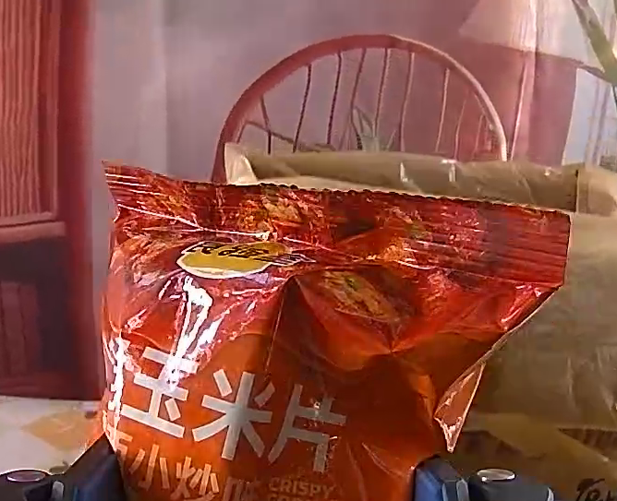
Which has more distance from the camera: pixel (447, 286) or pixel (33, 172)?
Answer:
Pixel (33, 172).
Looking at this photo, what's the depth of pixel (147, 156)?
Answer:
Approx. 66.0 centimeters.
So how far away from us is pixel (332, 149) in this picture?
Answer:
Approx. 75.2 centimeters.
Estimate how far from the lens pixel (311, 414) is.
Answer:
Approx. 11.6 centimeters.
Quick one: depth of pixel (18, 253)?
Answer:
Approx. 62.2 centimeters.
